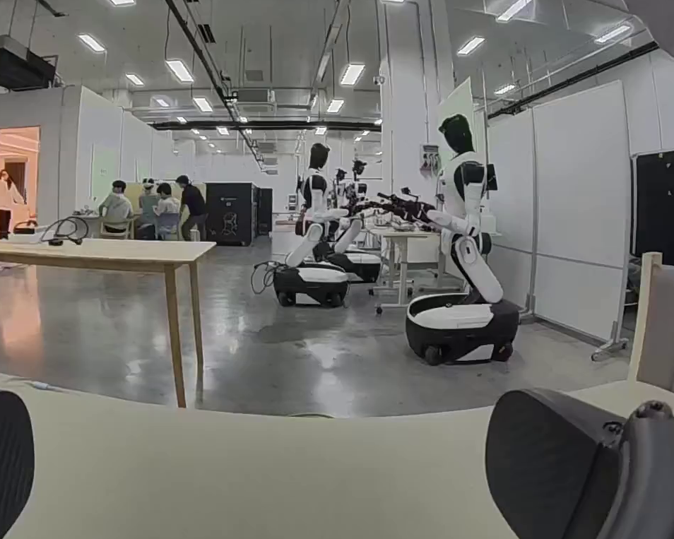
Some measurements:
Where along the depth axis is the spot at pixel (37,285), counting from the camera, in centimeters? Just the number. -> 378
Not the pixel distance, the real one: how far is the spot at pixel (420,395) from the spot at pixel (541,282), in centimeters? Just the number. -> 172
For this photo, is the spot at pixel (281,390) or the spot at pixel (386,505) closer to the camera? -> spot at pixel (386,505)
